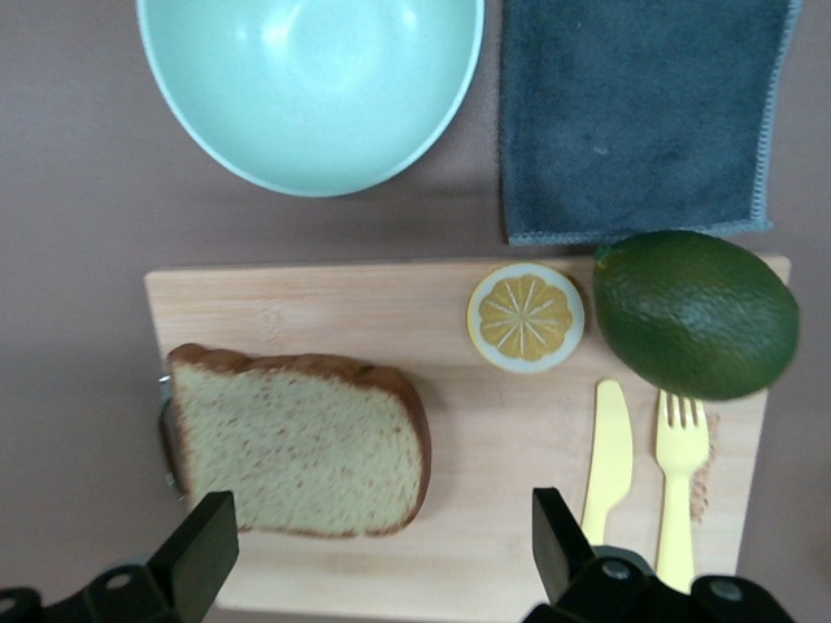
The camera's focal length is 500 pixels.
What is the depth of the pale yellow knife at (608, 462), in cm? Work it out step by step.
Actual size ~ 2.2 cm
Opposite edges: (591, 460), (632, 465)
Size in the image = sqrt((632 - 591)**2 + (465 - 460)**2) = 41 px
Depth = focal length * actual size / size in the image = 500 * 2.2 / 41 = 26.8 cm
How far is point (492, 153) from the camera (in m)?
0.244
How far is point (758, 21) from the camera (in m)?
0.212
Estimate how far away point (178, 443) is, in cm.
31.6
